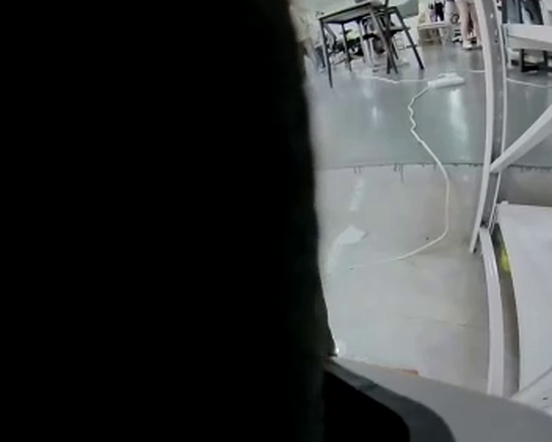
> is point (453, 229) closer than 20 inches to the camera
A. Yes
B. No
B.
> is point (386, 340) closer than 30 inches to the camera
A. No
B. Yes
B.
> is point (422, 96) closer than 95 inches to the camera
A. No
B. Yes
B.
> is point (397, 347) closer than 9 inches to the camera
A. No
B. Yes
A.
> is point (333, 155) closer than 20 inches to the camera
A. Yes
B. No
B.
